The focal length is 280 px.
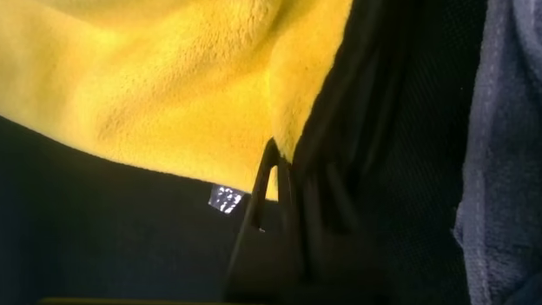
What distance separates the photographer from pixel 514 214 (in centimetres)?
9.7

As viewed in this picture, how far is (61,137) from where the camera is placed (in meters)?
0.15

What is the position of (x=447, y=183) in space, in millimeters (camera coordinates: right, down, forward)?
(76, 13, 121)

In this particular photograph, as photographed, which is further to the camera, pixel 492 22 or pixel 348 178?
pixel 348 178

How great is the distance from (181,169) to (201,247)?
58 millimetres

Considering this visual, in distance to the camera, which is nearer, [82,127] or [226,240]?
[82,127]

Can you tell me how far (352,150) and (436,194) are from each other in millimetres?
42

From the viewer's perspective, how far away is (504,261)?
0.326 ft

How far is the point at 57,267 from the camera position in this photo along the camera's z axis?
0.22m

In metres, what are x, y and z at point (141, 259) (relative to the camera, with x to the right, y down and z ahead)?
(-0.088, 0.073, 0.189)

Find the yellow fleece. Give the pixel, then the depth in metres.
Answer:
[159, 75], 0.123 metres

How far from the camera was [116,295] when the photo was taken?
0.685 ft

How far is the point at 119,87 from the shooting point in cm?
13.1

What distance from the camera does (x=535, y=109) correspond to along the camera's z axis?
3.51 inches

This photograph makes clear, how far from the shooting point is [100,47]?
0.14m

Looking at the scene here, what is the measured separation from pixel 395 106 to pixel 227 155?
0.250 feet

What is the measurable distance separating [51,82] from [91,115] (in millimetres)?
34

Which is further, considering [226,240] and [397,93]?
[226,240]
